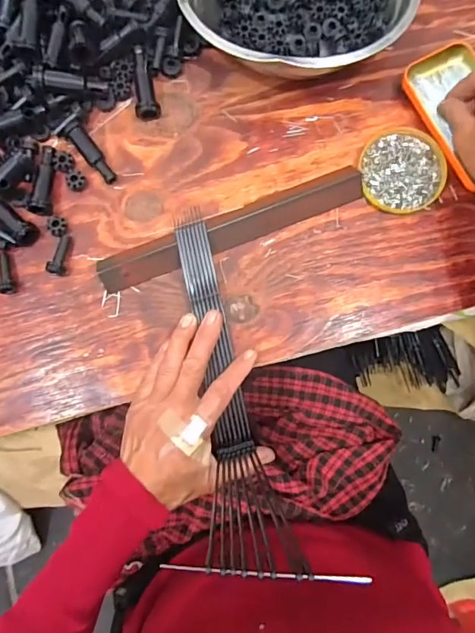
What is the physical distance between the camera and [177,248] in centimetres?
42.1

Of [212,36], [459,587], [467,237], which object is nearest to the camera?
[212,36]

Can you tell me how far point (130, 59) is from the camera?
0.453 metres

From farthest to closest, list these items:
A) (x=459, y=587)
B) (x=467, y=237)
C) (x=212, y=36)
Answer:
(x=459, y=587) → (x=467, y=237) → (x=212, y=36)

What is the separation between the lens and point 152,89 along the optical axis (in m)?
0.443

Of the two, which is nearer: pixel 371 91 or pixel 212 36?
pixel 212 36

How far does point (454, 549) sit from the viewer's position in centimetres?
116.1

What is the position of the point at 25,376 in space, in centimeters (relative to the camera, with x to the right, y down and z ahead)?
(-20.0, 5.6, 42.3)

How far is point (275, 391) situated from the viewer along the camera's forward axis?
1.888ft

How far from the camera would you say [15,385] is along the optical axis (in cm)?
42.1

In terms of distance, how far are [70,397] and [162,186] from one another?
0.223 meters

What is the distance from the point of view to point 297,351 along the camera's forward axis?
1.408 feet

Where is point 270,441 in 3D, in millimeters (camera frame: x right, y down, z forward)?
(41, 157, 563)

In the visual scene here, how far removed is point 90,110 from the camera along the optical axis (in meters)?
0.449

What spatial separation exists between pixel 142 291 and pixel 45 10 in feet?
0.925

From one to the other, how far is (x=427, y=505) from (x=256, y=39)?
3.850 feet

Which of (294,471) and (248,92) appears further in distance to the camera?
(294,471)

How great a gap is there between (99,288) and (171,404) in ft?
0.444

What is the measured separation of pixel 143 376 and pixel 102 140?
240 millimetres

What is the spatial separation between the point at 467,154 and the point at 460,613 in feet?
3.818

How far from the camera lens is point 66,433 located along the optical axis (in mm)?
594

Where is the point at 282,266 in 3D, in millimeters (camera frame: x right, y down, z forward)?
(44, -48, 437)

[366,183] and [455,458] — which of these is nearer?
[366,183]
